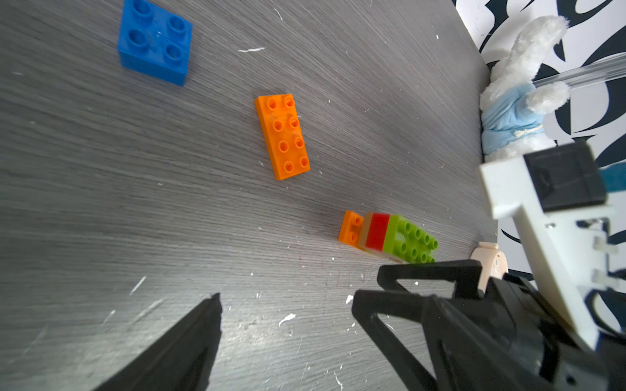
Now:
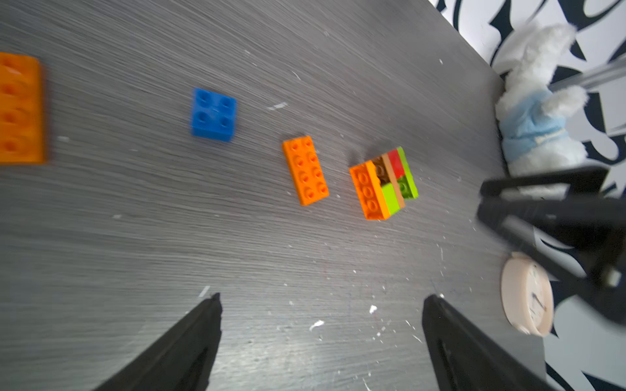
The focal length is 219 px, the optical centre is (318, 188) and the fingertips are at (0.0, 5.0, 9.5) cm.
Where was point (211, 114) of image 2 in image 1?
[151, 37]
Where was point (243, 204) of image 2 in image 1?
[199, 172]
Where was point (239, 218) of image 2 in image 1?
[193, 190]
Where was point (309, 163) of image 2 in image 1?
[289, 128]
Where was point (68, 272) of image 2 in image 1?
out of view
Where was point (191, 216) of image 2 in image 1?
[120, 182]
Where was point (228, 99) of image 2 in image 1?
[179, 21]
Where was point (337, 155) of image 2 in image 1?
[322, 123]
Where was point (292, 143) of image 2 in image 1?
[269, 101]
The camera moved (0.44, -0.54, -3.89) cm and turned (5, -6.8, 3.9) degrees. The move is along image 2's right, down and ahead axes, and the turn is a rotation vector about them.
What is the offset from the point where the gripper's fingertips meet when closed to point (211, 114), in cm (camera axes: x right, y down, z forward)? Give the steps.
Match in image 1: (151, 37)
Lens distortion: small
Corrected for the turn = (151, 37) rotated by (-5, 6.8, -3.9) degrees = (188, 83)
Shift in y = 83 - 114 = -31 px
Pixels from centre = 83 - 188 = -105 px
Depth = (focal length * move down - pixels from centre * move ahead) / shift = (219 * (-0.54) - (-105) * (-3.89)) / (-31) = (-118.26 - 408.45) / (-31) = -526.71 / (-31) = 17.0 cm
Right of the camera ≈ -8.3 cm
Down from the camera ≈ -5.4 cm
From the fingertips = (right, down, depth) - fingertips = (-8.3, -5.4, 17.0) - (0.0, 5.0, 9.5) = (-8.3, -10.4, 7.5) cm
Would the fingertips close on that exact spot? no
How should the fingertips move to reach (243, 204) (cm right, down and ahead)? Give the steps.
Match in image 1: (199, 172)
Lens distortion: small
Corrected for the turn = (199, 172) rotated by (-5, 6.8, -3.9) degrees = (231, 198)
Shift in x = 231 - 243 = -12 px
Pixels from centre = 231 - 318 = -87 px
Depth = (focal length * move right - pixels from centre * move ahead) / shift = (219 * 0.44 - (-87) * (-3.89)) / (-12) = (96.36 - 338.43) / (-12) = -242.07 / (-12) = 20.2 cm
Right of the camera = (x - centre x) * depth / focal length = (243 - 318) * 20.2 / 219 = -6.9 cm
Down from the camera = (y - centre y) * depth / focal length = (204 - 188) * 20.2 / 219 = 1.5 cm
From the fingertips = (right, down, depth) - fingertips = (-6.9, 1.5, 20.2) - (0.0, 5.0, 9.5) = (-6.9, -3.5, 10.7) cm
Would the fingertips close on that exact spot? no
